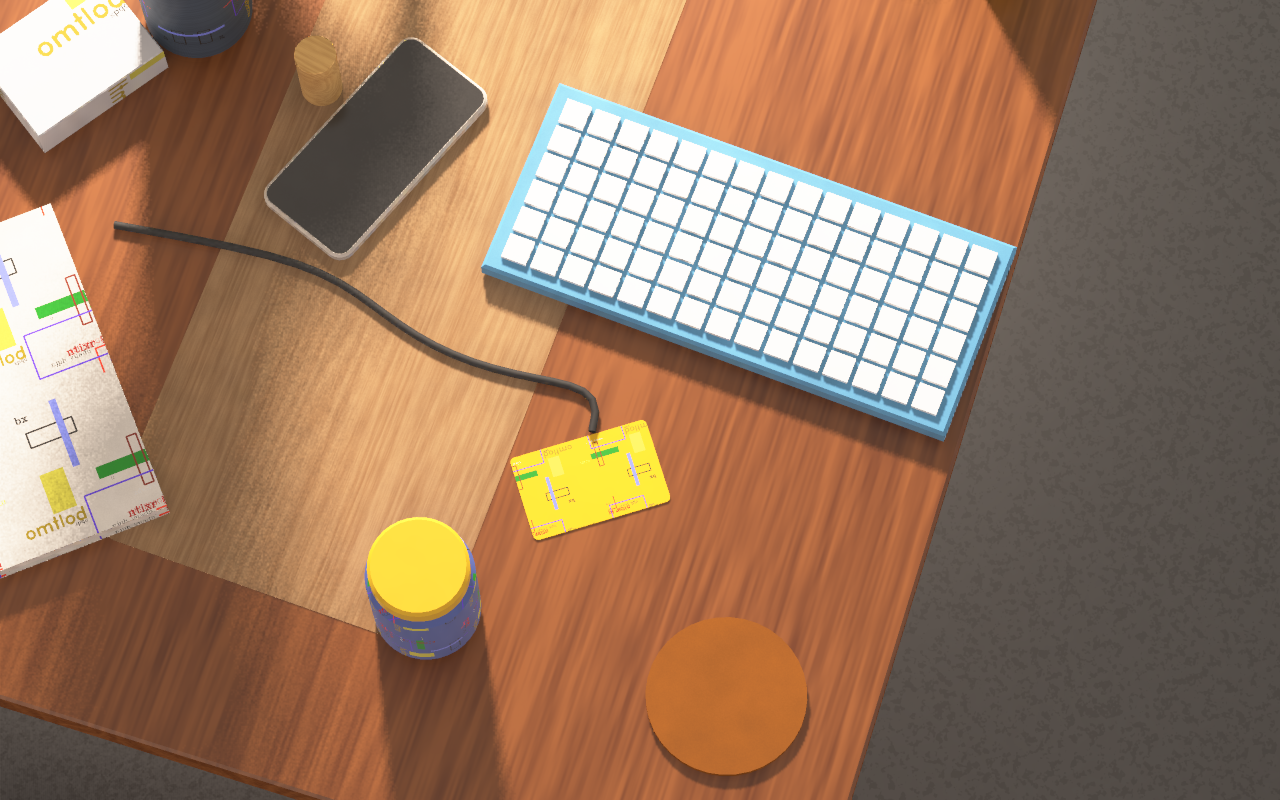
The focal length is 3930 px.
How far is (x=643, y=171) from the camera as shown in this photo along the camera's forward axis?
7.907ft

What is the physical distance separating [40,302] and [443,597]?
13.32 inches

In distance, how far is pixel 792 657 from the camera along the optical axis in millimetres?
2329

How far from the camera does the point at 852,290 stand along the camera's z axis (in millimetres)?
2389

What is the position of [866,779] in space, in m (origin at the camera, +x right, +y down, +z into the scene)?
(0.183, 0.307, 3.171)

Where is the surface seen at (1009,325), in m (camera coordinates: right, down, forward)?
(0.310, -0.062, 3.289)

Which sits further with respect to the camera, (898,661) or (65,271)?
(898,661)

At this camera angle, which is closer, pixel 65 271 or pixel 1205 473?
pixel 65 271

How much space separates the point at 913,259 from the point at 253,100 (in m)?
0.423

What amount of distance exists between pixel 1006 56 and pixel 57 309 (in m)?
0.608

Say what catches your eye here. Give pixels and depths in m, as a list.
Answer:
- card [590, 480]: 2.367 m

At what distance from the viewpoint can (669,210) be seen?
2.402 meters

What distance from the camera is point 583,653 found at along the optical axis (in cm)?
233.5

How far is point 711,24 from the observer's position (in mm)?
2459

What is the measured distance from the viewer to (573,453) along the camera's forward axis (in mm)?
2372

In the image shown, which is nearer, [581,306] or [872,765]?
[581,306]

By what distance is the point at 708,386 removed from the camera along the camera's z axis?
7.827 feet

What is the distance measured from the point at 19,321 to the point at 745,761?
516mm
